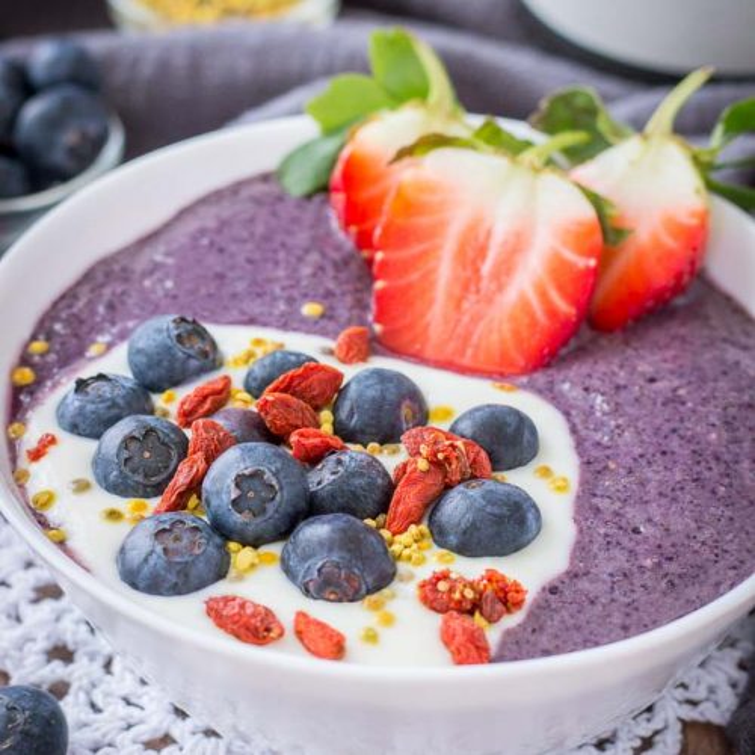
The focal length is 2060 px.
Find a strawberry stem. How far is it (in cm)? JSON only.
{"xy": [675, 101], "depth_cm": 34.1}
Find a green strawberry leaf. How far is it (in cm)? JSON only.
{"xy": [579, 120], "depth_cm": 35.9}
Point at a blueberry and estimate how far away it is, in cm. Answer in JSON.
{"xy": [337, 559], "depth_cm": 27.5}
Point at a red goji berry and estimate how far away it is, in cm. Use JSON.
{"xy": [310, 384], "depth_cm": 30.3}
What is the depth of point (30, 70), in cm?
43.7
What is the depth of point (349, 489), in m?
0.285
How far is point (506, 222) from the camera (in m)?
0.323
